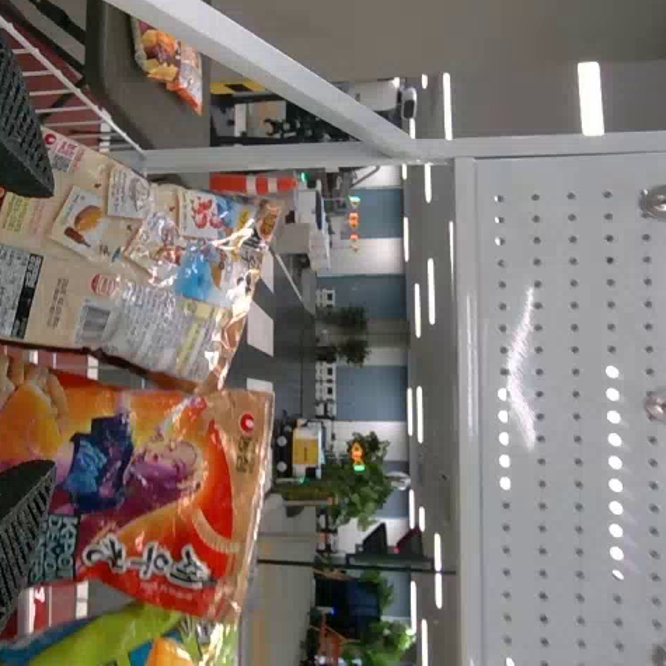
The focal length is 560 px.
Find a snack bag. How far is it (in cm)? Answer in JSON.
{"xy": [160, 469], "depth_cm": 38.0}
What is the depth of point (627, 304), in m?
0.397
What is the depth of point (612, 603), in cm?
39.0
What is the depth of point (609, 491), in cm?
39.4
